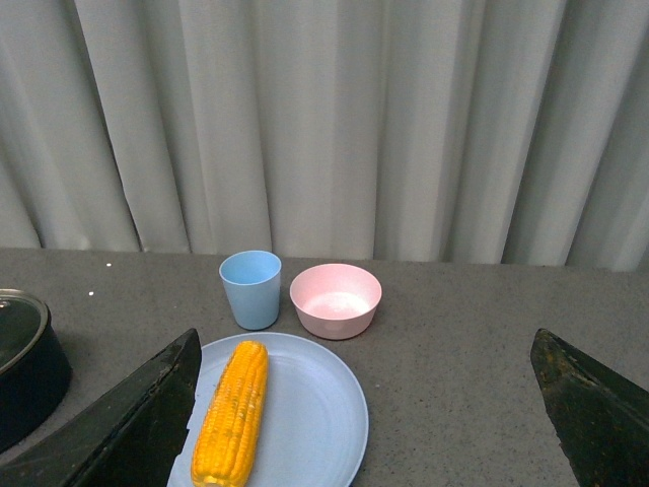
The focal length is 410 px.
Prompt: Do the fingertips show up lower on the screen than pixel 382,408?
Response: No.

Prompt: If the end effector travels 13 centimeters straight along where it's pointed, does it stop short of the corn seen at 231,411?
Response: Yes.

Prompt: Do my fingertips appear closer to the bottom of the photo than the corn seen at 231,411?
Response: No.

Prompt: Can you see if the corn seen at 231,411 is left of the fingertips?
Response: Yes.

